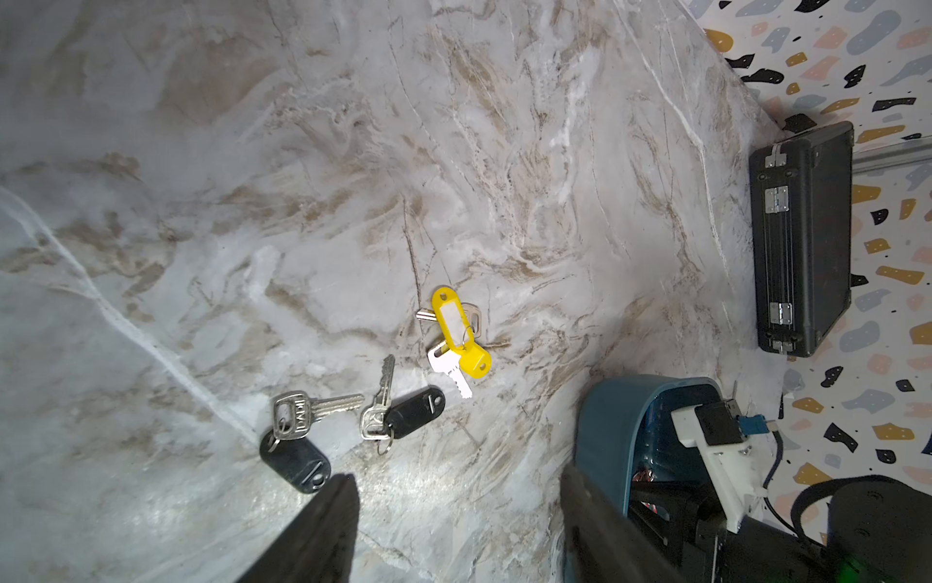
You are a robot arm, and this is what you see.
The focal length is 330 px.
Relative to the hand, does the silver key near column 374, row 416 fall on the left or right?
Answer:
Left, I think.
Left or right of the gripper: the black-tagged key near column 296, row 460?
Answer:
Left!
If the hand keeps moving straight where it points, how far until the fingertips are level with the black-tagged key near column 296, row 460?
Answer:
Approx. 7.5 cm.
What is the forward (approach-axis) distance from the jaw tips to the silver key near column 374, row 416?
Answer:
Roughly 10.4 cm.
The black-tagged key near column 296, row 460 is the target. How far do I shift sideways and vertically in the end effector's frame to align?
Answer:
It's 10.0 cm left and 8.1 cm down.
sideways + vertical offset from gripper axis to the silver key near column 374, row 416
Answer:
The gripper should go 5.9 cm left and 7.7 cm down.
